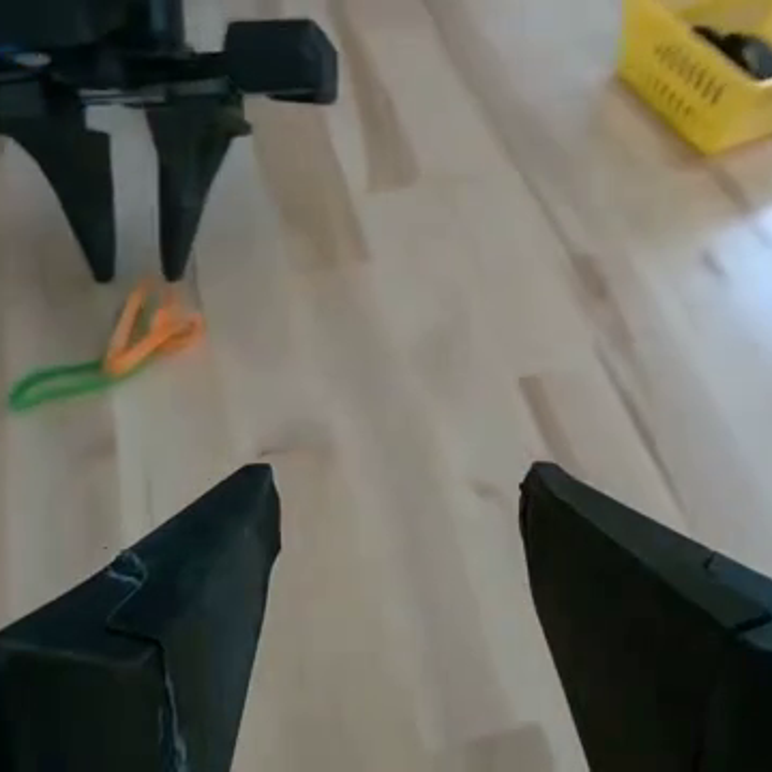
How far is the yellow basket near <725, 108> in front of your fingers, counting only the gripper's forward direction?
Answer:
approx. 12.0in
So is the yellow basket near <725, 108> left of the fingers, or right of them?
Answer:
right
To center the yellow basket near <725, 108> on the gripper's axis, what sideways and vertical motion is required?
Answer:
7.6in right, 2.5in up
